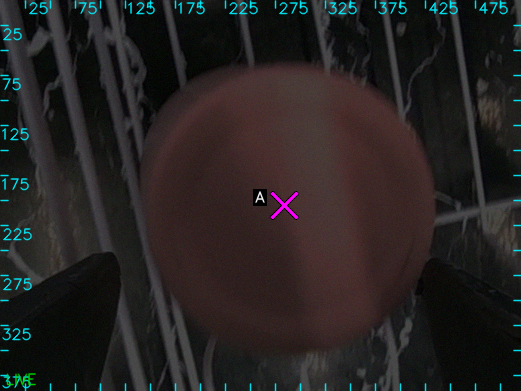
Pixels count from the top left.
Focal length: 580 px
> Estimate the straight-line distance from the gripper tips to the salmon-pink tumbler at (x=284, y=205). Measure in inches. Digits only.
1.5
